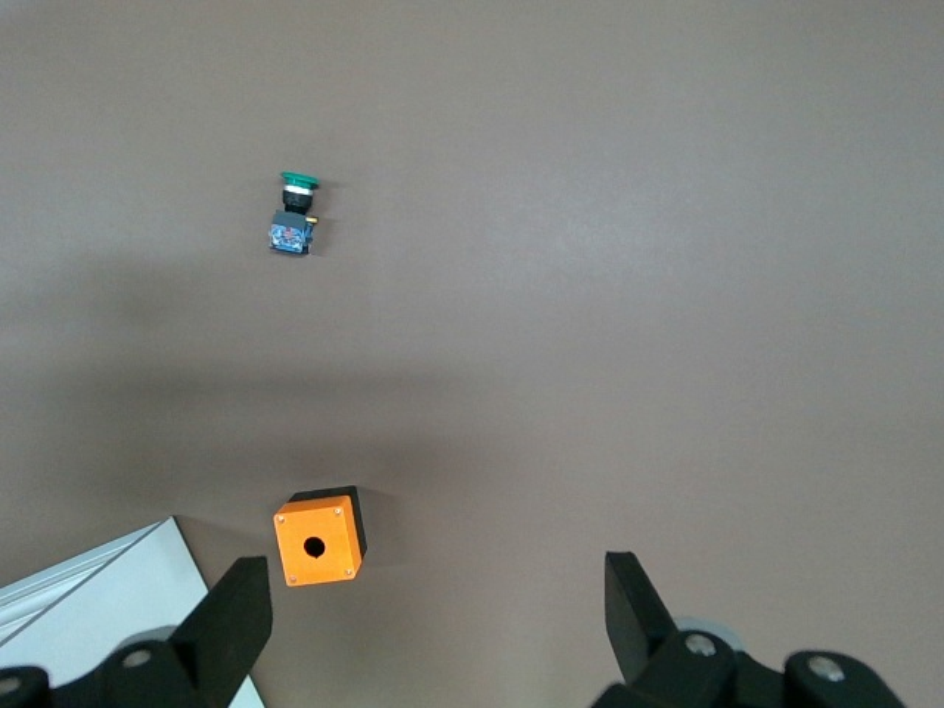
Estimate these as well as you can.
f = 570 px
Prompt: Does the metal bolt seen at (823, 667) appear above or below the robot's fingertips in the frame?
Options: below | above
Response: below

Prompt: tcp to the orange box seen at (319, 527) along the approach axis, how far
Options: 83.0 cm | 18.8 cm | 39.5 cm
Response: 39.5 cm

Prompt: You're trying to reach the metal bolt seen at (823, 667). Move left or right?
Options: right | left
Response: right

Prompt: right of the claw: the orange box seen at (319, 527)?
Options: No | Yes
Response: No

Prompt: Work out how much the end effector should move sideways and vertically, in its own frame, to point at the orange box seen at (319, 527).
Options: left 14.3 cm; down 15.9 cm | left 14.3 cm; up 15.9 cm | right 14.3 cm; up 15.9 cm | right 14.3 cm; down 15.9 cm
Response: left 14.3 cm; down 15.9 cm

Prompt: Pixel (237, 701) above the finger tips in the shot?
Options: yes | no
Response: no

